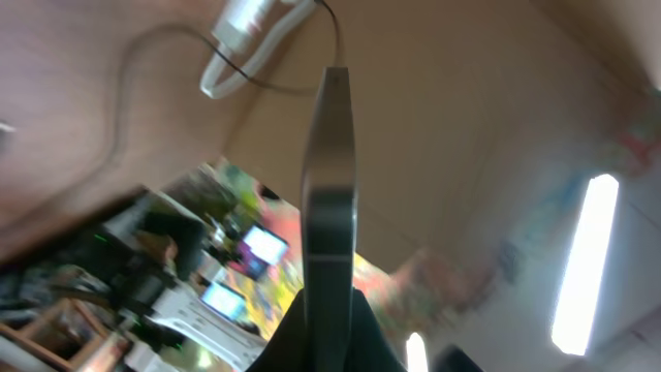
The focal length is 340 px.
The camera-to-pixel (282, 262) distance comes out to 9.5 feet.
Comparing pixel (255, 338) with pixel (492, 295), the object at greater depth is pixel (492, 295).
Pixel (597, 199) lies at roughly 6.6 feet from the camera.
